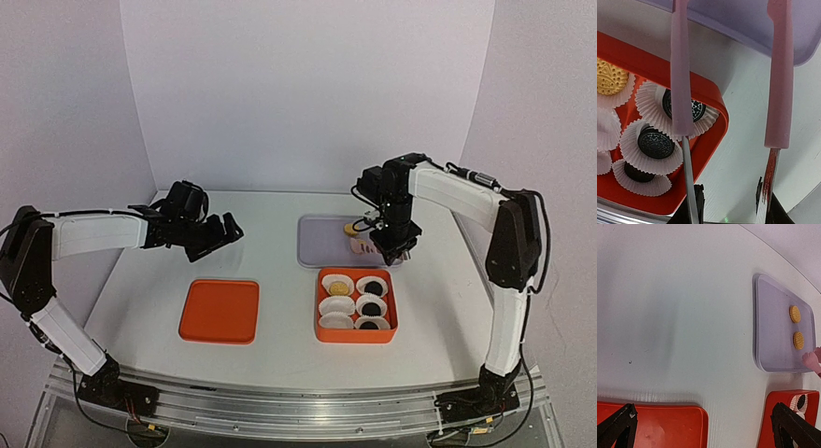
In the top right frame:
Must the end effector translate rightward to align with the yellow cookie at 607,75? No.
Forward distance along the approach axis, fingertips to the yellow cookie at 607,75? 0.080 meters.
